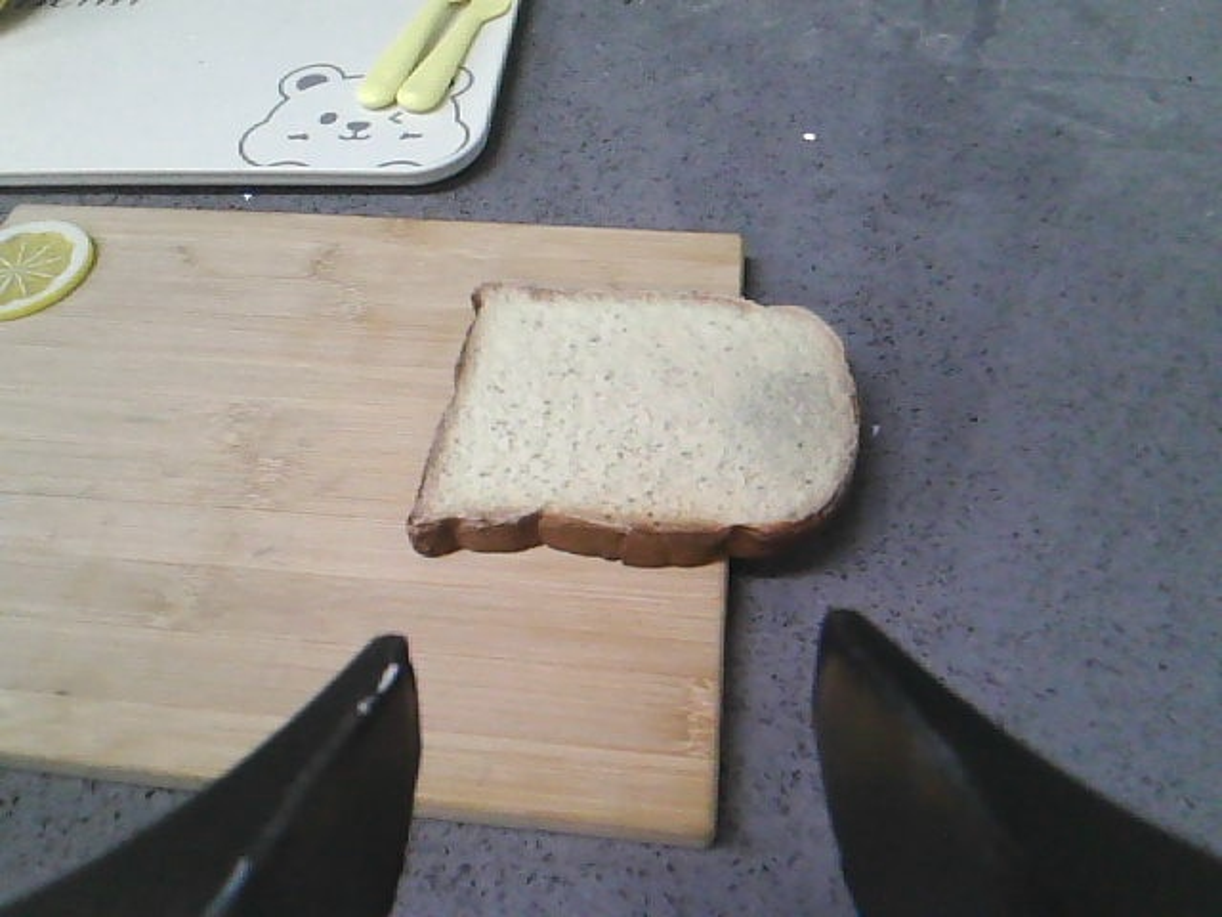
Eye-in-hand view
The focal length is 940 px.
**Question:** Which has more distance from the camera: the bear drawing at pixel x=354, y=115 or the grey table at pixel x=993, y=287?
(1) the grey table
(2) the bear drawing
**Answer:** (2)

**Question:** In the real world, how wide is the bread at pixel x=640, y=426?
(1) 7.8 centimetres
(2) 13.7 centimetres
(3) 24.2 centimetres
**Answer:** (2)

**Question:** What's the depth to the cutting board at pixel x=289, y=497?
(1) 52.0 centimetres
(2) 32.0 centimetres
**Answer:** (2)

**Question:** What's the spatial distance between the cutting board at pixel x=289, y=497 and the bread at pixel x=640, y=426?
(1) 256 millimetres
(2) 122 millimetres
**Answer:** (2)

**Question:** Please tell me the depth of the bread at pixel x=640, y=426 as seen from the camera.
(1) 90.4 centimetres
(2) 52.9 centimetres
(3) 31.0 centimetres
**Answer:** (3)

